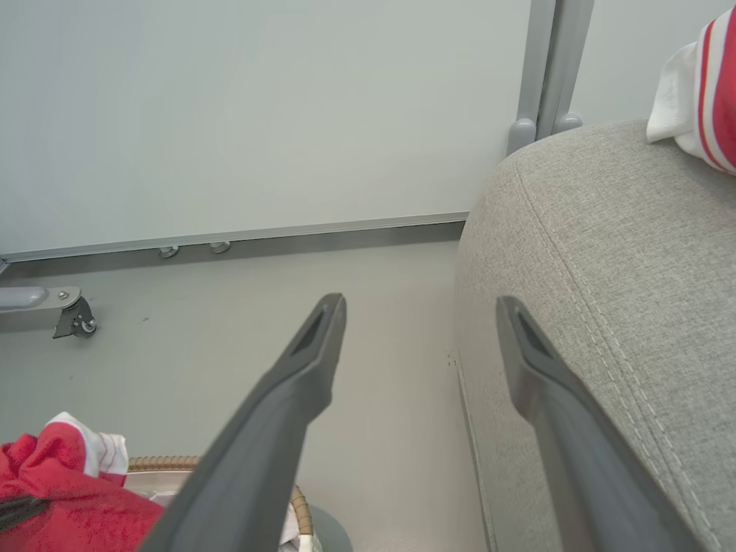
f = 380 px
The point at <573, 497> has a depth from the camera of 2.2in.
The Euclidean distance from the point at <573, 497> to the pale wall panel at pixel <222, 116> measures 25.5in.
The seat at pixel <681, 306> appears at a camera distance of 6.0in.
